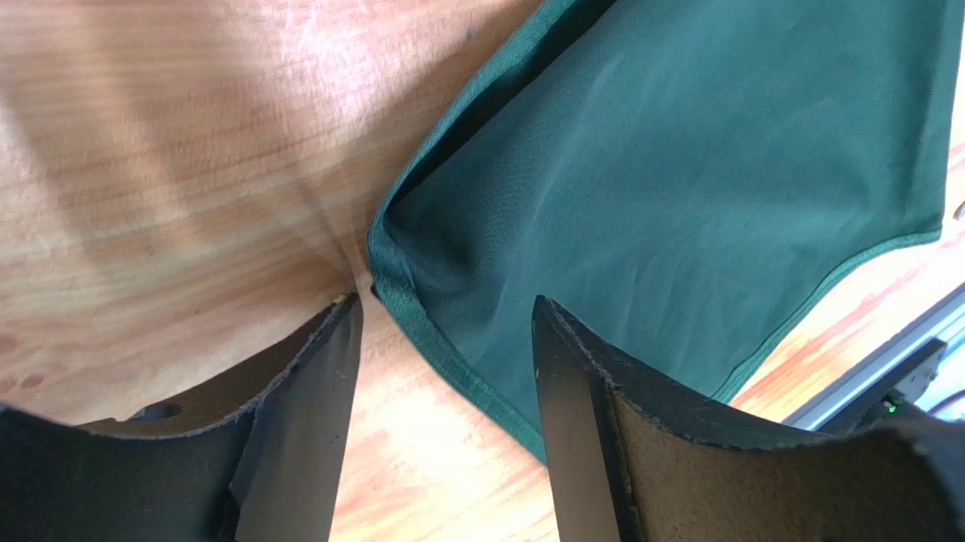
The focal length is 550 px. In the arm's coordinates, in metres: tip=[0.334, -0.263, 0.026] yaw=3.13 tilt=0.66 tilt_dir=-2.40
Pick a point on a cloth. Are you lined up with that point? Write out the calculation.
Cloth: at (681, 156)
Spot straight below the gripper: (429, 294)
Error right in the image ≈ 0.099 m
Error up in the image ≈ 0.027 m
Image right, in the arm's axes = (cos(yaw), sin(yaw)) = (cos(3.13), sin(3.13)) = (-1.000, 0.012)
Image up, in the arm's axes = (-sin(yaw), cos(yaw)) = (-0.012, -1.000)
Move = error right · image right + error up · image up = 0.099 · (-1.000, 0.012) + 0.027 · (-0.012, -1.000) = (-0.099, -0.026) m
Goal = tip + move = (0.334, -0.263) + (-0.099, -0.026) = (0.235, -0.289) m
Distance to move = √((-0.099)² + (-0.026)²) = 0.102 m
Lined up (within 0.02 m)? 0.102 ≥ 0.02, so no
